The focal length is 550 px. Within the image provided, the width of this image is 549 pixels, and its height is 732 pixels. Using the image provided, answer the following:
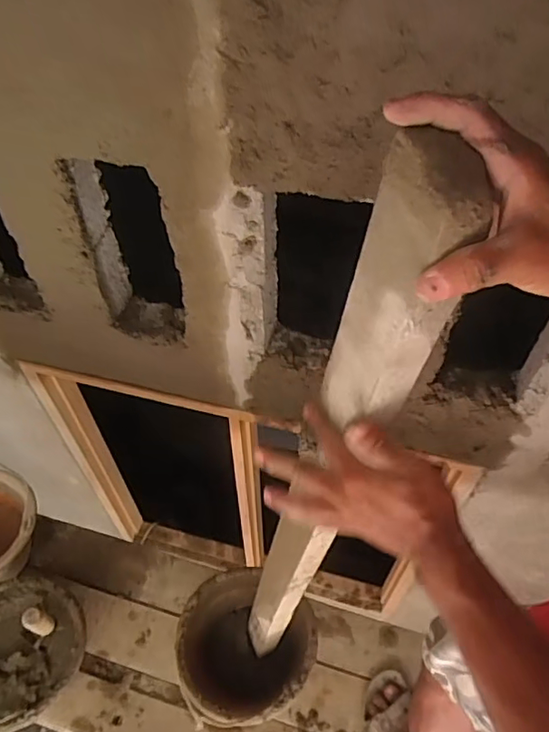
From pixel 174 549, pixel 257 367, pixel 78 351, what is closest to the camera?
pixel 257 367

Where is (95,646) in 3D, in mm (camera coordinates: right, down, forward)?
(-378, 592, 1167)

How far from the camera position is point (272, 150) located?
752mm

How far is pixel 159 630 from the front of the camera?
1186 millimetres

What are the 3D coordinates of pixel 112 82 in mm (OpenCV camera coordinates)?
(-210, -368, 719)

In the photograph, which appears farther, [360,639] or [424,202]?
[360,639]

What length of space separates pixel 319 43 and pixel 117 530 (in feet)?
7.217

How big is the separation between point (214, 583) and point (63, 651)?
29.2 cm

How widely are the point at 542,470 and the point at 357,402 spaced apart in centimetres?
91.0

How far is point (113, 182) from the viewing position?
1.042 metres

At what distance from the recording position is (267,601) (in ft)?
2.771

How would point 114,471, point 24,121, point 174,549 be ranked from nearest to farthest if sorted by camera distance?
point 24,121 → point 114,471 → point 174,549

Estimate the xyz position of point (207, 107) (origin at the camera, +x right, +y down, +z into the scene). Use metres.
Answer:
(-0.089, -0.340, 0.727)

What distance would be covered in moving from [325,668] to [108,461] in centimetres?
115.7

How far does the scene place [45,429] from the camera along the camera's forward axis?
1.984 m

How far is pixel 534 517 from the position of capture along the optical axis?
131.4 cm

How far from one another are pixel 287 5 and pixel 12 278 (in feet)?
3.285

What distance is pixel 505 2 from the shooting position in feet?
1.781

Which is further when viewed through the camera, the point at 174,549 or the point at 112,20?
the point at 174,549

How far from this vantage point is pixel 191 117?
0.746m

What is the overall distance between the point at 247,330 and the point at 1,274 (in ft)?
2.205

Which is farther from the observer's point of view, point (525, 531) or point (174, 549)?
point (174, 549)

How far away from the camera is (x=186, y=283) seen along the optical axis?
3.319 ft
